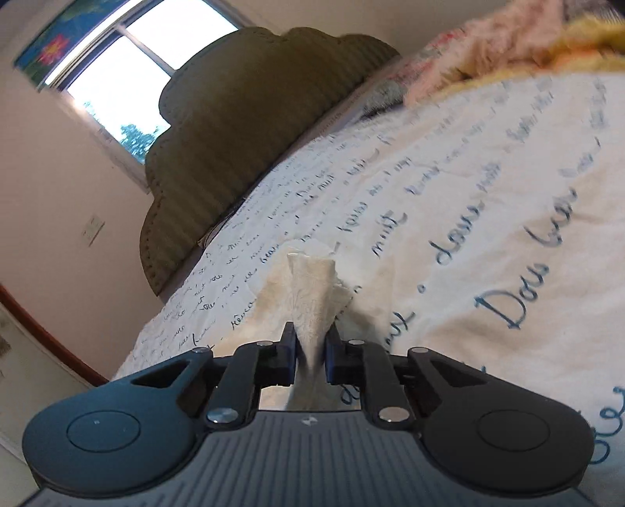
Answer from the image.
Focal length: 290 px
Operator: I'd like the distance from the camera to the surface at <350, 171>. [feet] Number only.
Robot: 1.2
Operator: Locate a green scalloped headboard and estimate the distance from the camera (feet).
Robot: <243, 129>, 4.6 feet
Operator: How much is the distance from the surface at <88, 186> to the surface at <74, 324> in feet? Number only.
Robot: 2.7
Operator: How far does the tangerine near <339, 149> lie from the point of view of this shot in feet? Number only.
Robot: tangerine not visible
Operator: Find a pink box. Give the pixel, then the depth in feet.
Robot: no pink box in view
